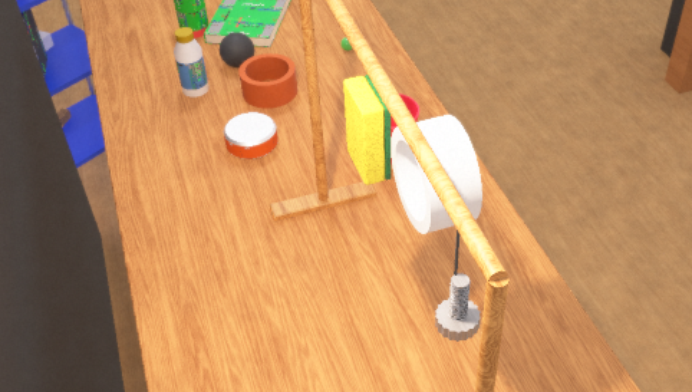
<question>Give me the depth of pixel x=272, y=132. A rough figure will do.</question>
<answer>about 1.3m</answer>
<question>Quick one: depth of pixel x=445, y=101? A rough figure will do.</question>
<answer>about 2.9m</answer>
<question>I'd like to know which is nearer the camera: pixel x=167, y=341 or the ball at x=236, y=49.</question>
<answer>pixel x=167, y=341</answer>
